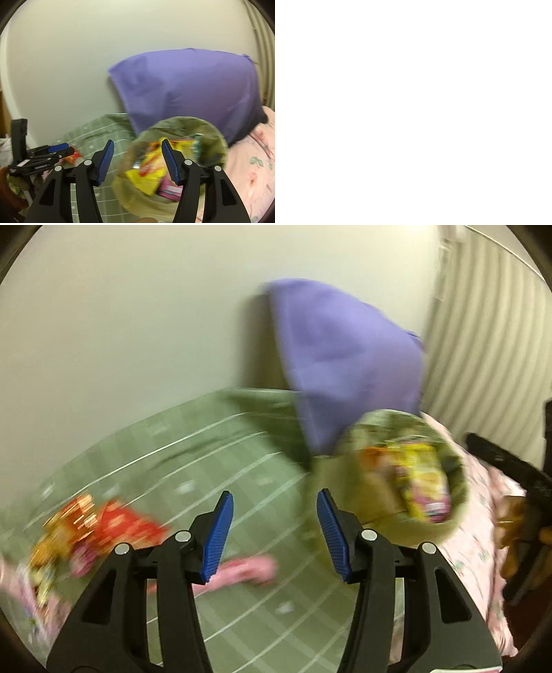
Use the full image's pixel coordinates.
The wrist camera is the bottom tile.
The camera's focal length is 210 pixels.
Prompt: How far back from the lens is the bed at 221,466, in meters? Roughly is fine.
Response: 0.28 m

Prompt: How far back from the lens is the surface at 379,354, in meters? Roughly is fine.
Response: 0.36 m

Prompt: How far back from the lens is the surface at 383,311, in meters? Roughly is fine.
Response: 0.58 m

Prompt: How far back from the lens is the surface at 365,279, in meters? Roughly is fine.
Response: 0.40 m

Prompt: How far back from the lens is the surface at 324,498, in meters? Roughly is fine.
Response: 0.10 m

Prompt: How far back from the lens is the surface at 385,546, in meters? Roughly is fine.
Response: 0.07 m

